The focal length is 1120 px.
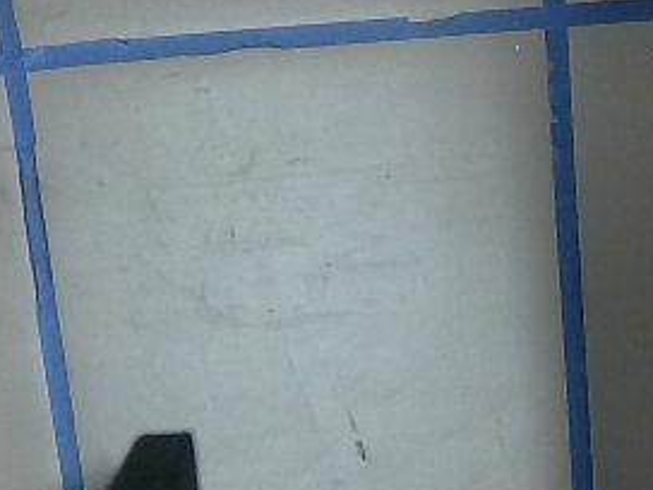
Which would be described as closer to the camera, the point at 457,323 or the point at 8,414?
the point at 457,323

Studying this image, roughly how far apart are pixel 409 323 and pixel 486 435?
0.065 m

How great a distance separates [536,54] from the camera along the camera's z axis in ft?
1.563

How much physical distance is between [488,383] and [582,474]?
62 mm

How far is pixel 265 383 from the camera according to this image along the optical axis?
1.738 ft

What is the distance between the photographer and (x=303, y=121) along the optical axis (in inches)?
19.57

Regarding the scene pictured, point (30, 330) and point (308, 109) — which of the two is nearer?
point (308, 109)

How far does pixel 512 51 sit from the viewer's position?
477 millimetres

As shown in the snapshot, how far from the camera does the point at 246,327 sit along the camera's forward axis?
0.524m

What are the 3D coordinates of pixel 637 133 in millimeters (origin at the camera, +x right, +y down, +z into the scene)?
(136, -49, 479)

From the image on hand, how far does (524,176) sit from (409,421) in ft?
0.416

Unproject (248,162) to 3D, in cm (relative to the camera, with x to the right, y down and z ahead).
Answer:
(-3.4, -3.7, 50.5)

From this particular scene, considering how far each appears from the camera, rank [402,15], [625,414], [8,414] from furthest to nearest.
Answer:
[8,414], [625,414], [402,15]

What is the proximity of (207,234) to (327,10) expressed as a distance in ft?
0.375

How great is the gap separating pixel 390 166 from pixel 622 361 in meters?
0.138

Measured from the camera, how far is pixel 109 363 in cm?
53.7

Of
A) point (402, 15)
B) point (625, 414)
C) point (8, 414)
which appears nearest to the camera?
point (402, 15)

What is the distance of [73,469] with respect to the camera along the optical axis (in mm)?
552

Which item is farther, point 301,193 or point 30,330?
point 30,330

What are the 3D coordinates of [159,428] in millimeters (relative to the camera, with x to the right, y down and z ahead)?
(-77, 85, 542)

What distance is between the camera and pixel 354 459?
533mm

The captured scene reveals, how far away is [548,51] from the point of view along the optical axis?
0.475m

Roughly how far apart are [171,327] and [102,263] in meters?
0.043
